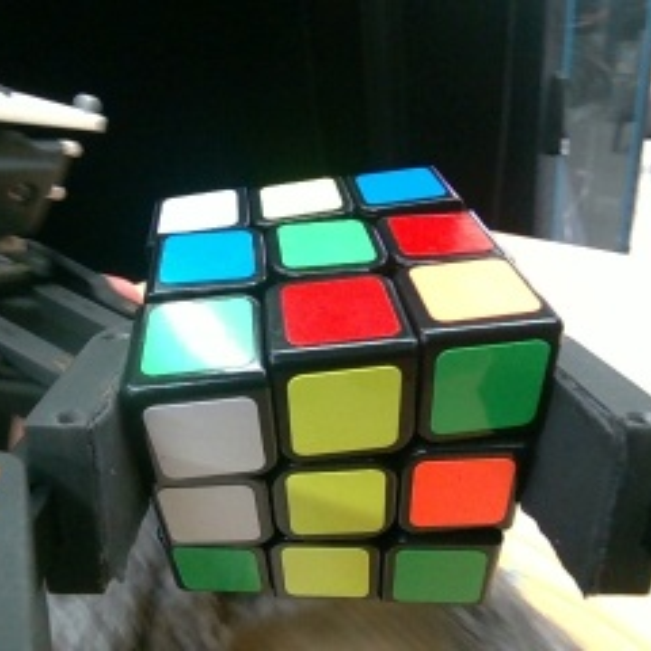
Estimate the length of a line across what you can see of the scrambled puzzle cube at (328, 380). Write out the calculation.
Real span ≈ 5.7 cm
Edge pixels: (128, 370), (546, 391)
Span in pixels = sqrt((546 - 128)^2 + (391 - 370)^2) = 419 px
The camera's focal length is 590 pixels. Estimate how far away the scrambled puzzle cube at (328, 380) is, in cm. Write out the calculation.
Depth = focal length * real span / span in pixels = 590 * 5.7 / 419 = 8.0 cm
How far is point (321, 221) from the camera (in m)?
0.100
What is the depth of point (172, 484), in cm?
8.7
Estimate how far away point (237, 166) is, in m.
1.427
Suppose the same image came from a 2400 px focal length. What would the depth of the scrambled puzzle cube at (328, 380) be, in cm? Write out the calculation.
Depth = focal length * real span / span in pixels = 2400 * 5.7 / 419 = 32.6 cm
